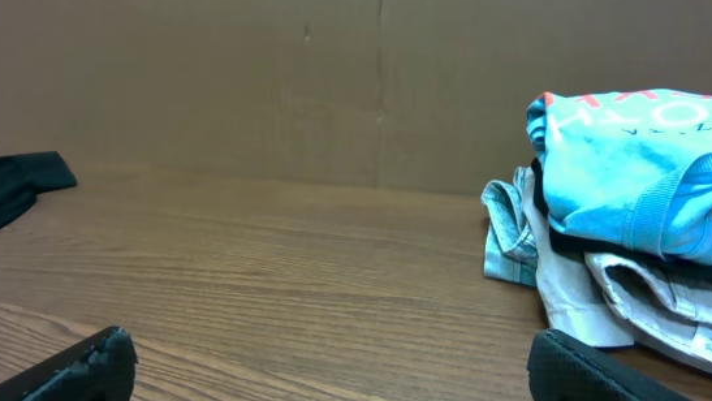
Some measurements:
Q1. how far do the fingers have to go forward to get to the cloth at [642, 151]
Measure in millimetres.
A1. Around 222 millimetres to go.

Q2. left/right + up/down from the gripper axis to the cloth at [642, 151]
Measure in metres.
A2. You'd move 0.23 metres right and 0.03 metres down.

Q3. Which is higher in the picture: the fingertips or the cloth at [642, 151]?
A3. The cloth at [642, 151] is higher in the picture.

